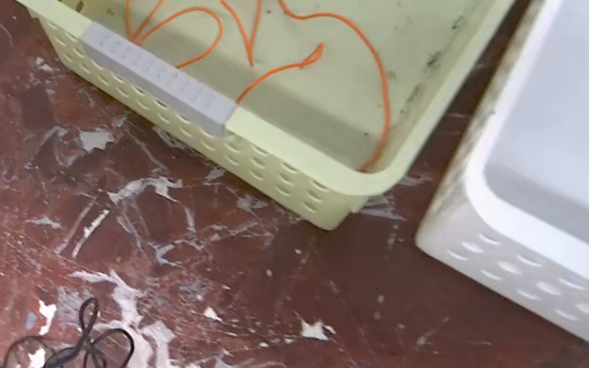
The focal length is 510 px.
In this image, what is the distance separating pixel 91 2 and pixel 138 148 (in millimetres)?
97

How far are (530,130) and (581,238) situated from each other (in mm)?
55

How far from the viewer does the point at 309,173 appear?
209mm

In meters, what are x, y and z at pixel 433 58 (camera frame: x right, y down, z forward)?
(0.070, -0.067, 0.332)

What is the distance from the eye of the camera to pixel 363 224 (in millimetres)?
294

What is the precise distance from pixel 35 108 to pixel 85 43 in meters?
0.101

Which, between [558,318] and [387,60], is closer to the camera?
[558,318]

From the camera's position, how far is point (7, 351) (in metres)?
0.241

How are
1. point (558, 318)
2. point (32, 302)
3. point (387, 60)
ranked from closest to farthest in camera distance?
point (32, 302)
point (558, 318)
point (387, 60)

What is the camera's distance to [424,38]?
1.101 ft

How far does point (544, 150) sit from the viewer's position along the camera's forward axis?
1.042 ft

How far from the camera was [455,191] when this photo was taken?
0.233 m

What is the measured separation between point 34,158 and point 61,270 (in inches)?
2.75

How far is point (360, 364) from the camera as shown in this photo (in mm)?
270

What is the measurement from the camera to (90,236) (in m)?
0.269

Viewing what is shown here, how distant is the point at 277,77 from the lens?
0.316 meters

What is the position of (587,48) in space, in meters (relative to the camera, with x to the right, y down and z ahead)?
(0.144, -0.068, 0.343)

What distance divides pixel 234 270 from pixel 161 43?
0.467 ft

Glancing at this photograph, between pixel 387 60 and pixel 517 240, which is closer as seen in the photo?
pixel 517 240

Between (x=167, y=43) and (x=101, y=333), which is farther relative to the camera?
(x=167, y=43)

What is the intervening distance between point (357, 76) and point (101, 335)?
0.199 metres

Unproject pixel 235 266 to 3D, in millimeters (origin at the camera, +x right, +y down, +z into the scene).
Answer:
(-33, 41, 276)

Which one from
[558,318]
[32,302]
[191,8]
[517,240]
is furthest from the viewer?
[191,8]
